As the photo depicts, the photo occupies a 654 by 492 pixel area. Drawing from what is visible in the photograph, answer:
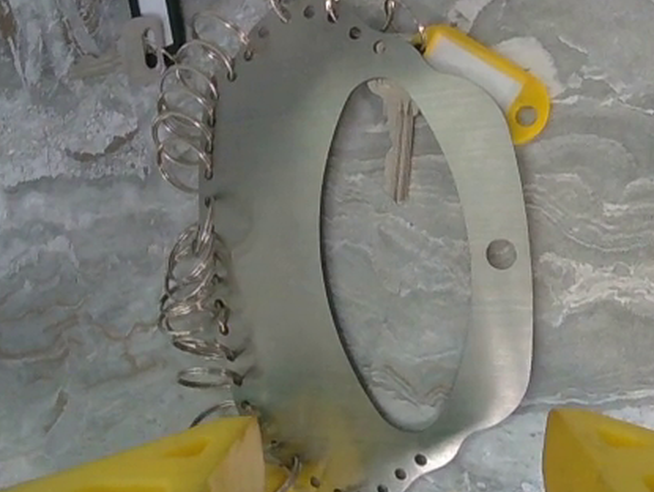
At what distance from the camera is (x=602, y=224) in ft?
0.559

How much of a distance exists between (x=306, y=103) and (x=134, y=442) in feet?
0.519

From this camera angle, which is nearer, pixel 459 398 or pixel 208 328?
pixel 459 398

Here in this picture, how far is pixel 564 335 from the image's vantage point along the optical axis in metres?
0.180

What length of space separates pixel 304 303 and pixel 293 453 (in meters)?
0.056

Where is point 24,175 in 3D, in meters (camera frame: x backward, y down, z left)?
(-0.278, -0.031, 0.129)

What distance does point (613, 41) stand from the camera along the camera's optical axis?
0.162 meters

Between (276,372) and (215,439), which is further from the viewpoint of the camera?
(276,372)

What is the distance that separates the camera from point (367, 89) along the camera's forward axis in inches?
7.81

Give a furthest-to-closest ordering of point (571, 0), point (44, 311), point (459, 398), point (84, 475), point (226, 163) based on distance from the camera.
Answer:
point (44, 311), point (226, 163), point (459, 398), point (571, 0), point (84, 475)

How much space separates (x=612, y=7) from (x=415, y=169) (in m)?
0.075

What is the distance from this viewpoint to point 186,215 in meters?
0.240

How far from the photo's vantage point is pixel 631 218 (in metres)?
0.166

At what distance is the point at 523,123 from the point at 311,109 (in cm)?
7.2

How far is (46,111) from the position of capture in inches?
10.50

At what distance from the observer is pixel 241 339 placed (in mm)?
235

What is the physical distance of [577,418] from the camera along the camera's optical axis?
84 millimetres

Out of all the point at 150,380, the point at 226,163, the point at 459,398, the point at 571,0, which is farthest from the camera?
the point at 150,380

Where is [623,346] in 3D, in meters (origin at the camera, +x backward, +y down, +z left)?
(-0.172, 0.029, -0.086)

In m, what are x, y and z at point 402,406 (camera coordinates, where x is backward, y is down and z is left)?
(-0.208, 0.053, -0.026)

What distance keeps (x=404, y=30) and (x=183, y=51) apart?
0.087m

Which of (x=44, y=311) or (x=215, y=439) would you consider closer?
(x=215, y=439)

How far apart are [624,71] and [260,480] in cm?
14.1
